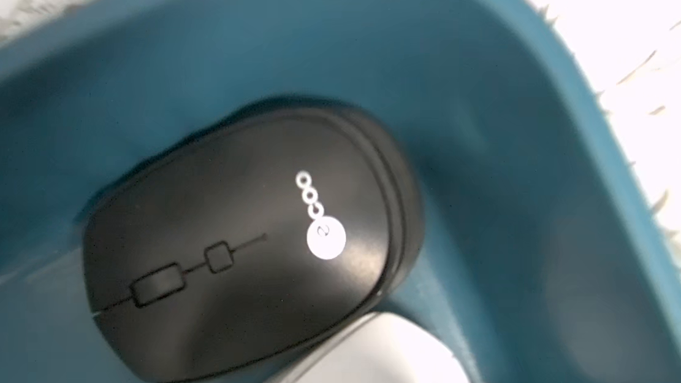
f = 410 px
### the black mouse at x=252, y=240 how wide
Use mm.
The real width of the black mouse at x=252, y=240 is roughly 57 mm.

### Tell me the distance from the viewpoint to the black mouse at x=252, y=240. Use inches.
In this image, the depth of the black mouse at x=252, y=240 is roughly 4.0 in.

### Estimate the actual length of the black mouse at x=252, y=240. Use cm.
The physical length of the black mouse at x=252, y=240 comes to roughly 9.1 cm.

